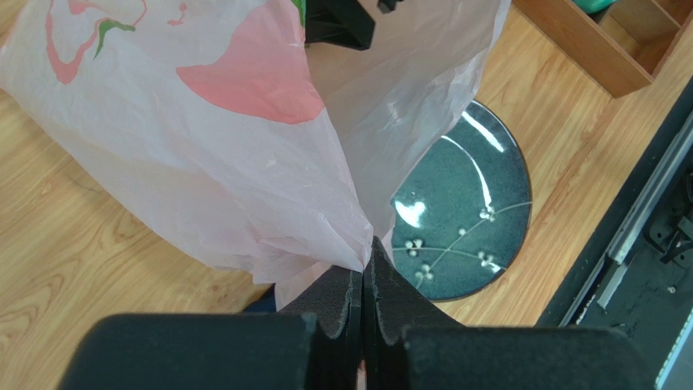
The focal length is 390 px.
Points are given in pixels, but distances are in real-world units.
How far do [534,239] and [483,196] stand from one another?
81 millimetres

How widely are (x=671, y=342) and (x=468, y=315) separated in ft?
0.836

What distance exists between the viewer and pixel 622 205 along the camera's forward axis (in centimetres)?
44.6

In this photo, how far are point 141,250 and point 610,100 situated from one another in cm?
54.2

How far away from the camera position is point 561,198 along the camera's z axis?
0.429 meters

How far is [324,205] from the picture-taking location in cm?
12.5

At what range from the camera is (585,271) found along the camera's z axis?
0.429 metres

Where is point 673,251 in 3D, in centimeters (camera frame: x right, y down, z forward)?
(38.6, 6.7, 43.5)

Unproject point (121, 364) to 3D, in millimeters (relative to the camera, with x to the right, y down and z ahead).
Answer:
(-19, 14, 33)

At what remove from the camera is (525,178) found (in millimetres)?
396

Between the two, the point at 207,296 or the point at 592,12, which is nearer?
the point at 207,296

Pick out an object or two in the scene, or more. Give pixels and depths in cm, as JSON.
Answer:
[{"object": "pink plastic bag", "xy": [247, 150], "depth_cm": 14.0}]

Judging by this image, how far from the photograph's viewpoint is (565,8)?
413 millimetres

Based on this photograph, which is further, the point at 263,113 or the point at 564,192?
the point at 564,192

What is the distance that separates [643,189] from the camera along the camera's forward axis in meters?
0.453

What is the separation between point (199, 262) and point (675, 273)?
0.530 meters

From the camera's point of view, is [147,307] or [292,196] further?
[147,307]

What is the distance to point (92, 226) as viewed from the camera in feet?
1.131
